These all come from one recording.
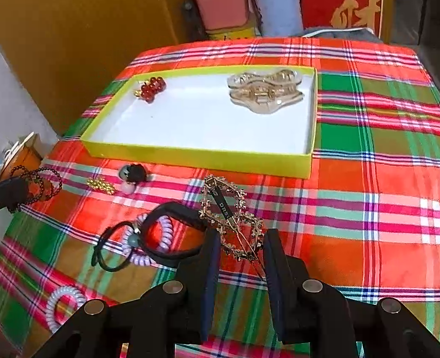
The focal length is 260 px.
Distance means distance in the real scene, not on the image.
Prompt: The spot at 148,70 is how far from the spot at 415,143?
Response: 0.450 m

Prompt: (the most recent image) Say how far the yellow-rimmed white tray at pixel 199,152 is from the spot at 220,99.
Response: 0.121 m

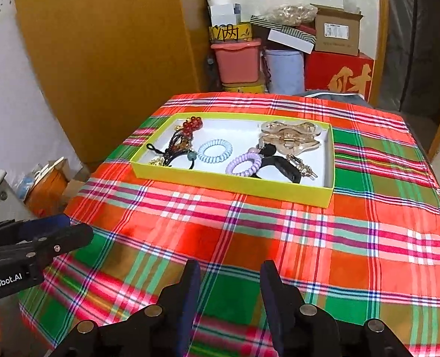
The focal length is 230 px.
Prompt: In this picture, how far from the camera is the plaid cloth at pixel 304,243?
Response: 0.220 m

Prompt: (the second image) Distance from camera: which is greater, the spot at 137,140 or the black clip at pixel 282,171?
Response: the spot at 137,140

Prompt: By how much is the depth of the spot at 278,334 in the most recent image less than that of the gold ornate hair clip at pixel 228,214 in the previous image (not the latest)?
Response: 0.070 m

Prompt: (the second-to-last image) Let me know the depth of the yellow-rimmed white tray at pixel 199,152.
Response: 0.242 m

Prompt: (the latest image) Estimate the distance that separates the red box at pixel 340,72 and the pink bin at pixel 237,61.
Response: 0.548 m

